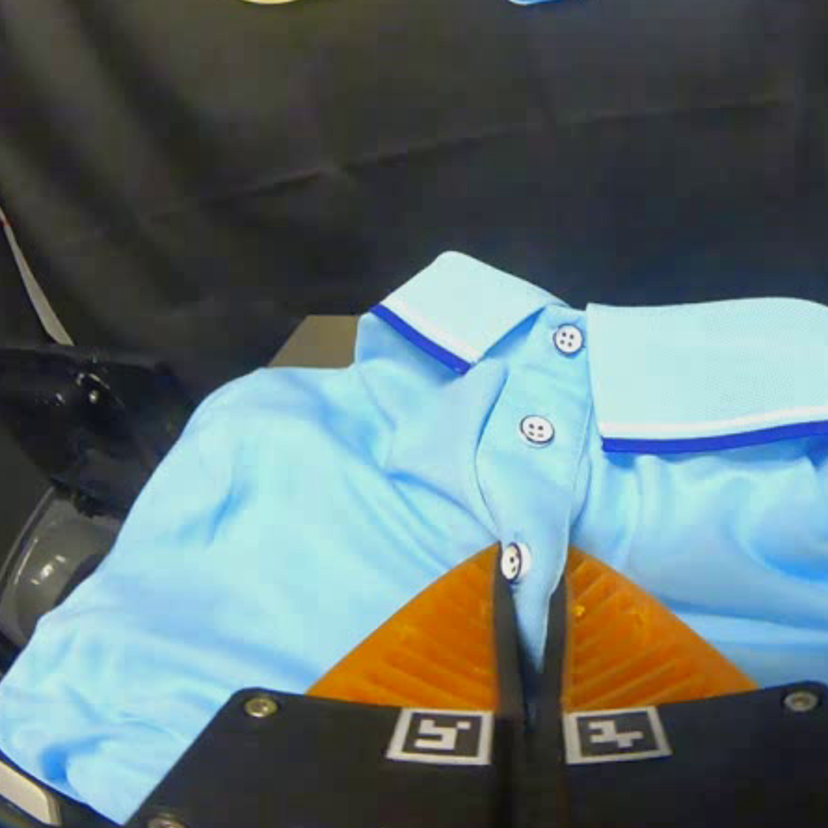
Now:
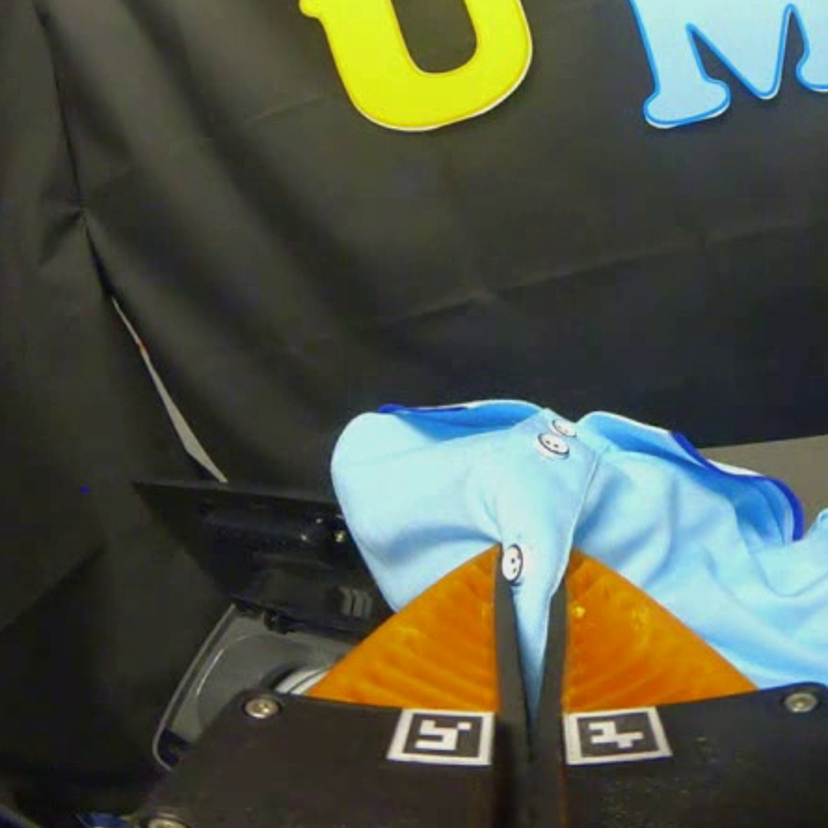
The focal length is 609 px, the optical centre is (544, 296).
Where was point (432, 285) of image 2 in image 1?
[276, 161]
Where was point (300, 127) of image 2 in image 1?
[165, 4]
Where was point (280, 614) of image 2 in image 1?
[87, 496]
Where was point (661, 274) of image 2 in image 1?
[507, 158]
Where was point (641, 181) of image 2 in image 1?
[495, 58]
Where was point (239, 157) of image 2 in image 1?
[106, 34]
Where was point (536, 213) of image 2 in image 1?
[382, 88]
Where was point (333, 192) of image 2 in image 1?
[189, 67]
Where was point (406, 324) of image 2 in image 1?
[250, 201]
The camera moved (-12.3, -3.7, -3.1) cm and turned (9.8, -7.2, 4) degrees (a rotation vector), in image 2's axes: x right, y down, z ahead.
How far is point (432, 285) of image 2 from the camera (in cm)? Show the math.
Match in image 1: (276, 161)
Lens distortion: too large to triangulate
Estimated depth ≈ 89.8 cm
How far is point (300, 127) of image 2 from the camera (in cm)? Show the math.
Match in image 1: (165, 4)
Lens distortion: too large to triangulate
Estimated depth ≈ 81.2 cm
